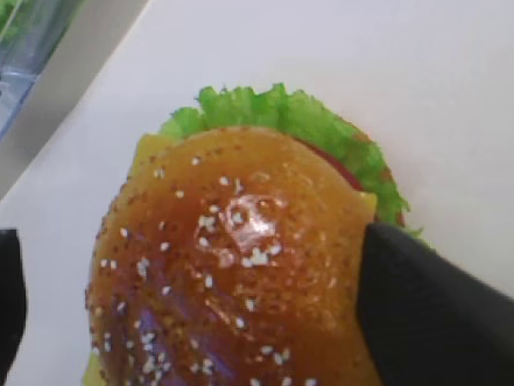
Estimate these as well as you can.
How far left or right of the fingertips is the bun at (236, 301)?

11 millimetres to the right

